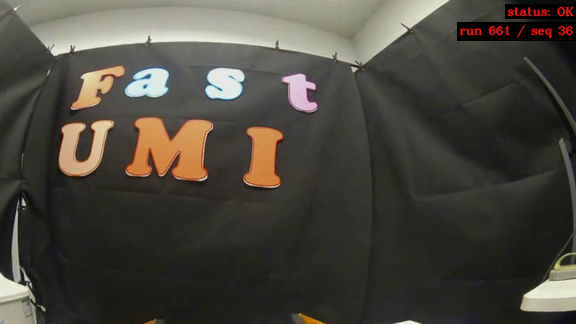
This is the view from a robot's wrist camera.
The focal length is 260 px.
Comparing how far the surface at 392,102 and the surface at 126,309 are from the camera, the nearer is the surface at 126,309.
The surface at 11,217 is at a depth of 0.80 meters.
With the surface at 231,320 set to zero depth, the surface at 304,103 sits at 0.42 meters.
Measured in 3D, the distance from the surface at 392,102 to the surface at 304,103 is 0.47 meters.
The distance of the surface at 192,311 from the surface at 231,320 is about 0.19 meters.
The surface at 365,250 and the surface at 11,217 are 1.94 meters apart.
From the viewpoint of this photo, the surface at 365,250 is 1.21 meters away.
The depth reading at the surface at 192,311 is 0.96 meters.
